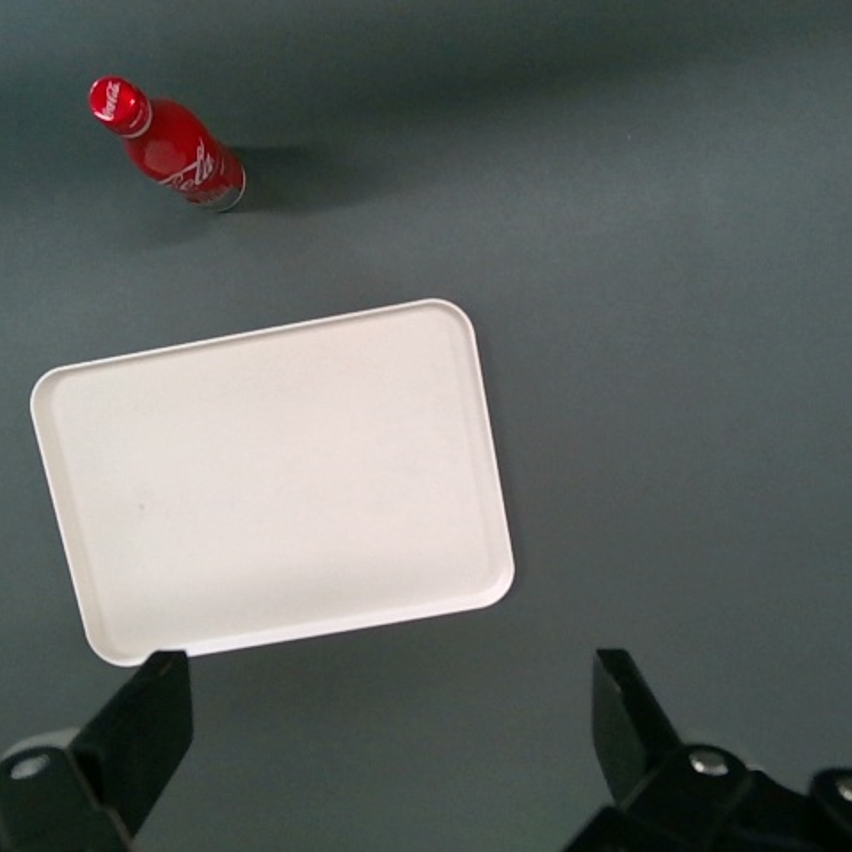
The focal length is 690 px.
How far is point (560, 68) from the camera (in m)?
0.550
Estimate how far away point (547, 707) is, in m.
0.607
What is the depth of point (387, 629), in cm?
59.9
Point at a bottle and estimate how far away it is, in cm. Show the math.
Pixel: (167, 142)
Edges: (139, 168), (192, 115)
Span in the image = √((192 − 139)² + (168 − 115)²) = 75 px
True span ≈ 5.0 cm
Depth = focal length × true span / span in the image = 690 × 5.0 / 75 = 46.0 cm
